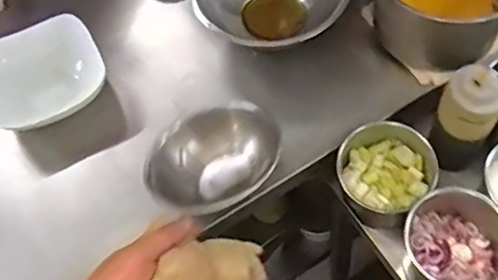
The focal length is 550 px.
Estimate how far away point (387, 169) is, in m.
0.652
